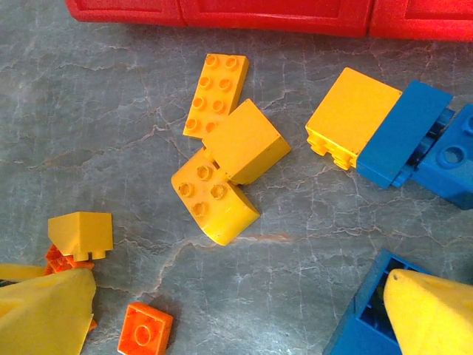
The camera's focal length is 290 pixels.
If the orange brick at 146,325 got shoved toward the yellow brick at 358,101, would it move to the right from the camera's view?
yes
If some code reports x(the orange brick at 146,325) > x(the studded blue brick at 409,129) for this photo, which way across the image, right or left, does its x-axis run?
left
